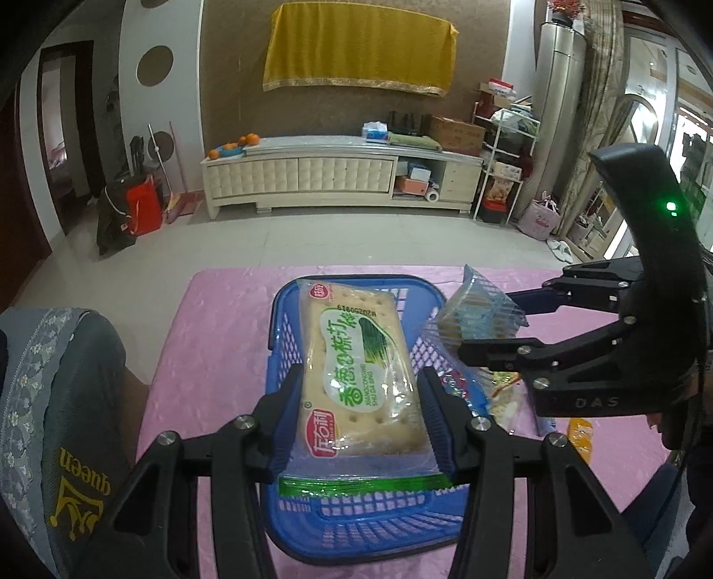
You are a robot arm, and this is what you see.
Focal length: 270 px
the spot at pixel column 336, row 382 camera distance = 0.11 metres
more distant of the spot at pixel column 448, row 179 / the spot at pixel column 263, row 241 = The spot at pixel column 448, row 179
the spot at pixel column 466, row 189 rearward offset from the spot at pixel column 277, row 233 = 0.23 metres
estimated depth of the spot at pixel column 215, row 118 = 1.31 metres
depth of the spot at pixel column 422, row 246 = 1.41 metres
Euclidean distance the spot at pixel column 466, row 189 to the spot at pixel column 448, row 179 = 0.16 metres
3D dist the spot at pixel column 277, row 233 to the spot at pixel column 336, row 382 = 1.39 metres
